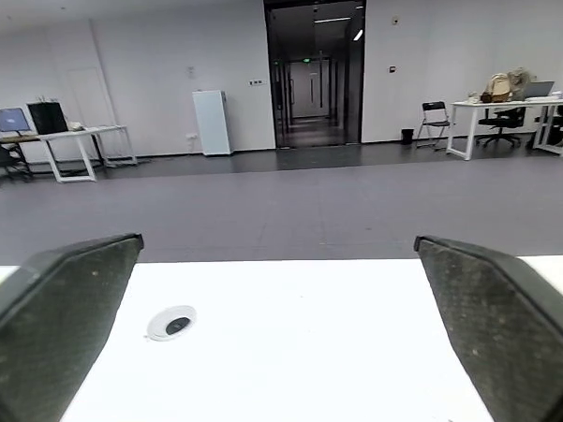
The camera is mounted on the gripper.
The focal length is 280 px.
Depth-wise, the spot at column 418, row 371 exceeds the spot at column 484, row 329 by 19 centimetres.
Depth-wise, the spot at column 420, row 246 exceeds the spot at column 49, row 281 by 4 centimetres.
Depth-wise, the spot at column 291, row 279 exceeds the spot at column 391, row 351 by 12 centimetres.
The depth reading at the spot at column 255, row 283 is 40 centimetres.
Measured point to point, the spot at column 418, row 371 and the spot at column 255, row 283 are 22 centimetres apart.
